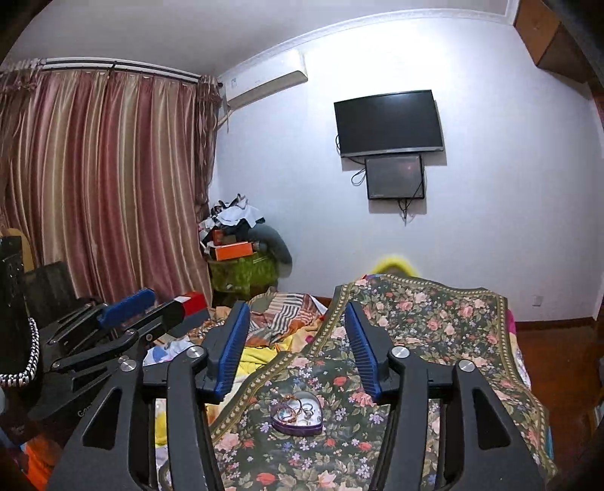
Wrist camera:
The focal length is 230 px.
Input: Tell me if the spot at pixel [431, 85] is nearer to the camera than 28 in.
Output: no
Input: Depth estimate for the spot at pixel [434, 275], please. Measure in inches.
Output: Maybe 56.2 in.
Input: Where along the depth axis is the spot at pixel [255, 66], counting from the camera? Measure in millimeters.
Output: About 1612 mm from the camera.
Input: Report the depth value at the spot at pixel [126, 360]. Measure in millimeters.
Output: I'd estimate 65 mm.
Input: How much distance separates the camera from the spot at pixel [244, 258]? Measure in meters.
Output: It's roughly 1.736 m from the lens.
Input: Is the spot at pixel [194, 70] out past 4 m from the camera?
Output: no
